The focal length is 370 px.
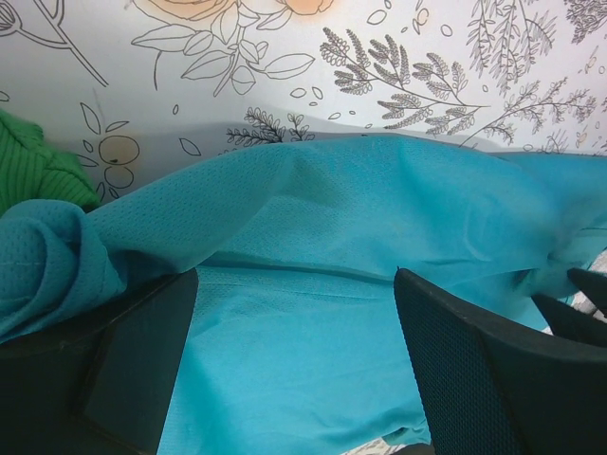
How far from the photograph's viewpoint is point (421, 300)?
11.6 cm

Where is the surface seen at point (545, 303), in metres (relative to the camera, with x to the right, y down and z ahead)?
(0.229, 0.067, 0.338)

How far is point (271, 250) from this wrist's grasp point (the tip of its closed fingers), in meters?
0.032

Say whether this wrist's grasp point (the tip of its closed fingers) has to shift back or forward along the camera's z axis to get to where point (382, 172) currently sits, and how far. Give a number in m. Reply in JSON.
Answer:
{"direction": "forward", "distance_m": 0.032}

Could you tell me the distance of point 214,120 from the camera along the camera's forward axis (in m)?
0.137

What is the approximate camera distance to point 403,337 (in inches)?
11.69

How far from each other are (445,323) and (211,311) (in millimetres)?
118

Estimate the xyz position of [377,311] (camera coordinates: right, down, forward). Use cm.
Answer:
(5.7, 5.6, 25.9)

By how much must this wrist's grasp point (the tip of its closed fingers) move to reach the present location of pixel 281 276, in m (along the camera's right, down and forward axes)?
(-0.006, 0.005, 0.042)

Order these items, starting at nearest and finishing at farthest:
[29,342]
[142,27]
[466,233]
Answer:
[29,342], [142,27], [466,233]

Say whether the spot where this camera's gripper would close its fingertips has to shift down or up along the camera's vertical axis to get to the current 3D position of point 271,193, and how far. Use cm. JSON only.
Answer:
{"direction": "up", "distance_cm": 3.3}

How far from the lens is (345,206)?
7.15 inches

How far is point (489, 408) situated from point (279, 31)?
0.420 ft

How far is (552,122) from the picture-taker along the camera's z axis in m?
0.240

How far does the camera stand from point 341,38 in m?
0.142

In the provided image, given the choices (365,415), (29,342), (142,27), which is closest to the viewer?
(29,342)

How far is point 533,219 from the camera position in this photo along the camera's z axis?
280mm

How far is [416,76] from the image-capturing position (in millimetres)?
169

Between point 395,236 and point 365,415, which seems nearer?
point 395,236

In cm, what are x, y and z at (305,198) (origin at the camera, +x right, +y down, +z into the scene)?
(0.4, -1.5, 16.9)

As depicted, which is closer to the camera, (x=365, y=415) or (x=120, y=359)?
(x=120, y=359)

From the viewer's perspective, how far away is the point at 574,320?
31.7 centimetres

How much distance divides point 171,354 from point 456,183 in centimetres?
17.5

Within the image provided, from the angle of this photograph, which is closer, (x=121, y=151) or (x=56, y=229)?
(x=56, y=229)

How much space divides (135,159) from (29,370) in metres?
0.089

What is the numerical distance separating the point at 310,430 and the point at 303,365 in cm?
9.0
